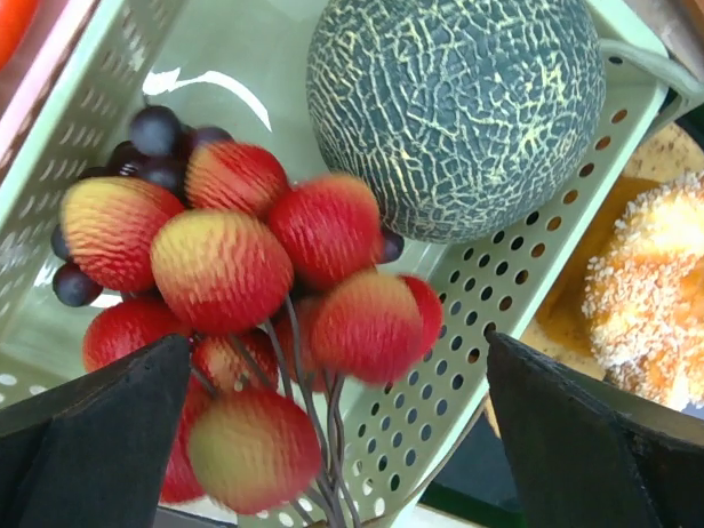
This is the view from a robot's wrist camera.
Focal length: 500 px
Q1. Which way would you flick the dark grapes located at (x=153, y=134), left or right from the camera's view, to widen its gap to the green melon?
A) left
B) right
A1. A) left

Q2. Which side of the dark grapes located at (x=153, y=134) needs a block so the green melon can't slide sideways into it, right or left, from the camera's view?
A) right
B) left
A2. A) right

